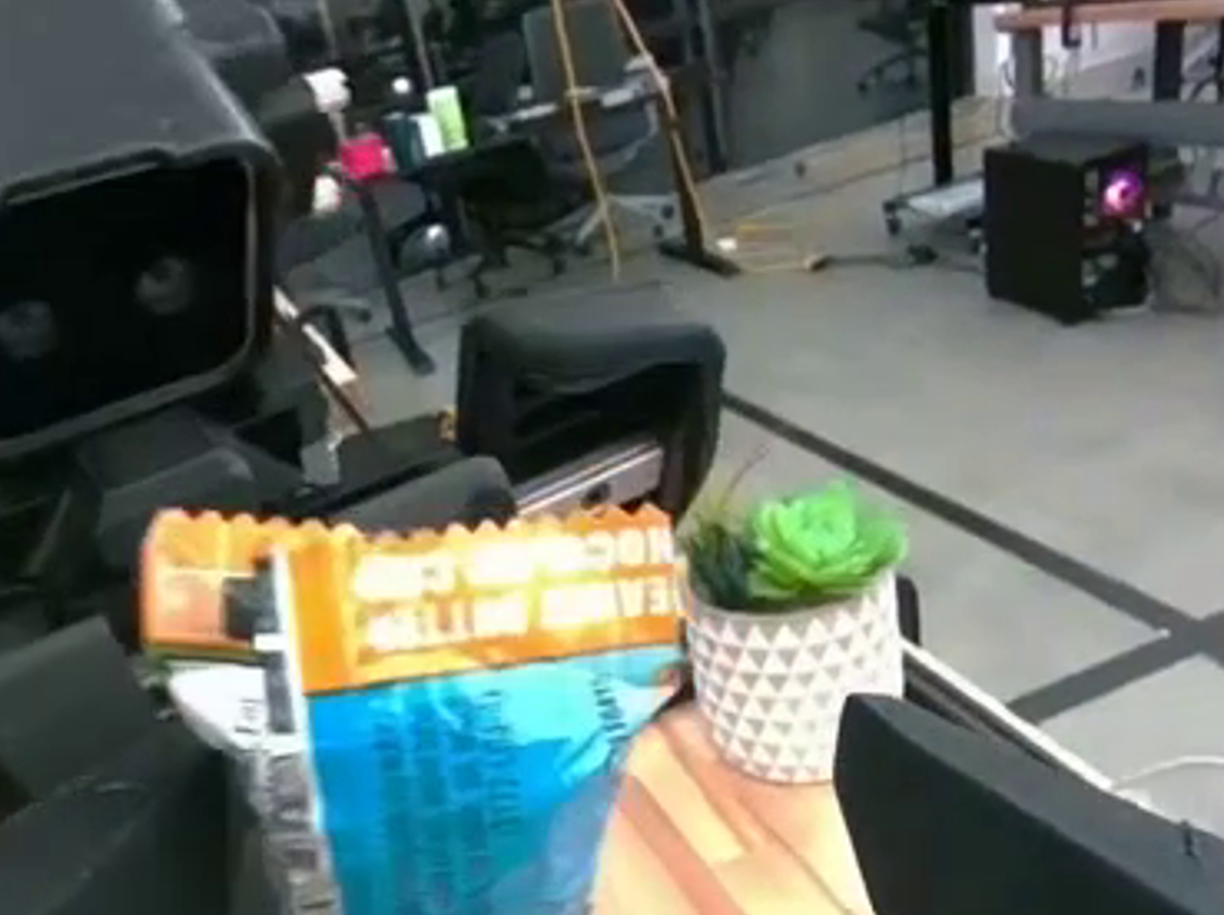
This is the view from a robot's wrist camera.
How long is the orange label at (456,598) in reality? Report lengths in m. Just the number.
0.027
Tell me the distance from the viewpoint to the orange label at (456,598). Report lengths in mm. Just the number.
75
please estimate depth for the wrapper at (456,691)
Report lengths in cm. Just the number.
7.6
